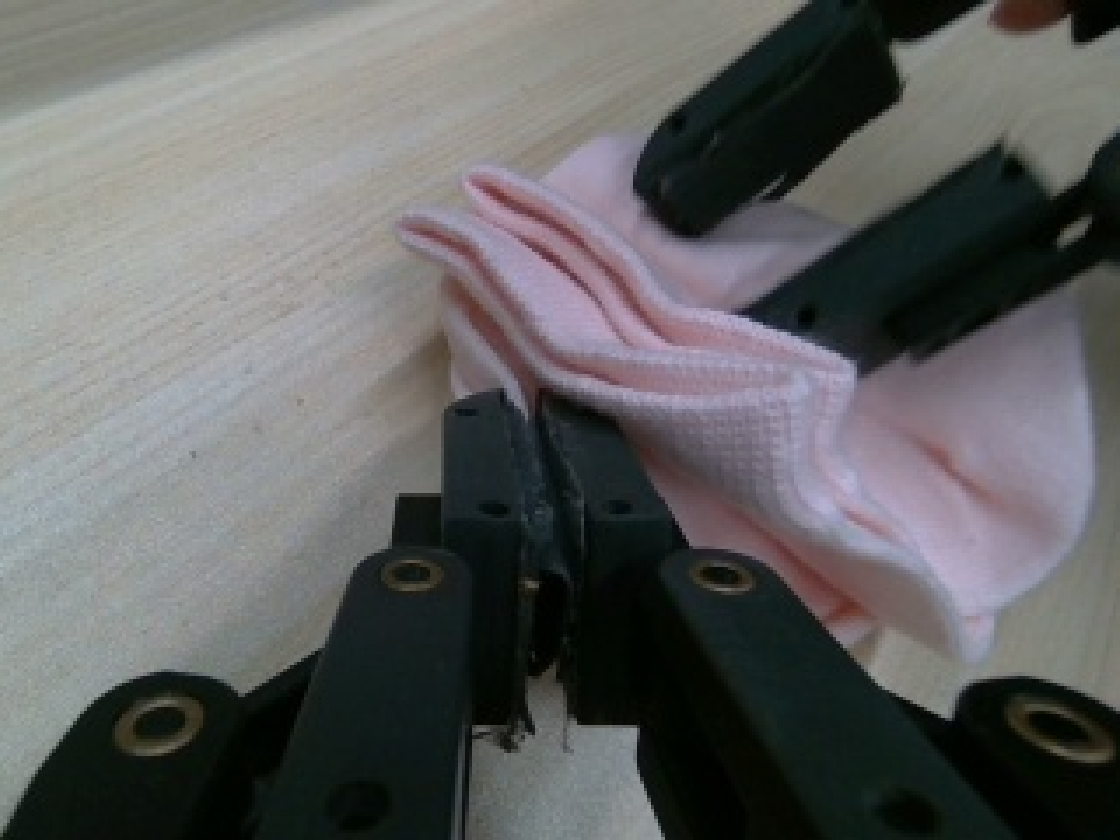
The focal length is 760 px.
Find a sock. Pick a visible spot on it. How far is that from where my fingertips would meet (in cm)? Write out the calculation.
Where the fingertips would meet: pixel (520, 470), depth ≈ 11.4 cm
Sock: pixel (691, 376), depth ≈ 8.4 cm
Forward = object depth − fingertip depth = 8.4 − 11.4 = -3.0 cm
Right of the fingertips ≈ 1.6 cm
Down from the fingertips ≈ -1.2 cm
Total distance = √(forward² + right² + down²) = √((-3.0)² + 1.6² + (-1.2)²) = 3.6 cm
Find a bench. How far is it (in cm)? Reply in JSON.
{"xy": [64, 351], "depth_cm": 11.0}
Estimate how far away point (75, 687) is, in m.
0.089
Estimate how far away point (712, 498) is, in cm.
8.9
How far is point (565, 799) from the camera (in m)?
0.096
